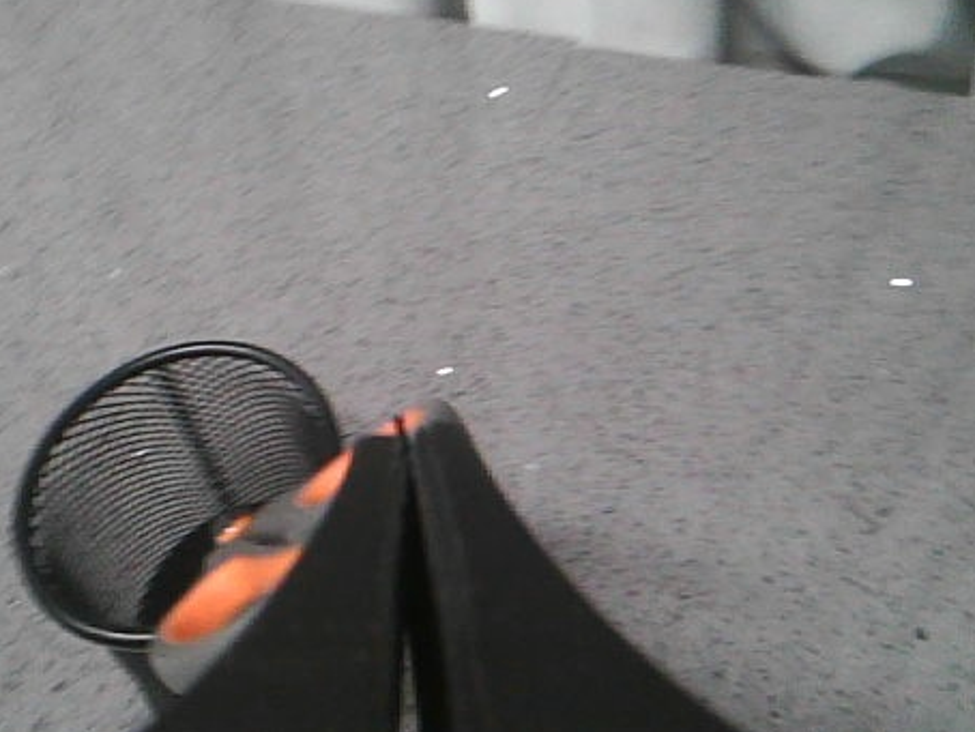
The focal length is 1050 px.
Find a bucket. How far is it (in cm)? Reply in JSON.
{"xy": [175, 355], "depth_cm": 30.5}
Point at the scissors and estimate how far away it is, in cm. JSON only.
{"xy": [237, 580], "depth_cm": 22.6}
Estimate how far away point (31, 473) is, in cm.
28.9
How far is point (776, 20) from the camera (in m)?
0.524
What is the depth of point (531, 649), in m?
0.071
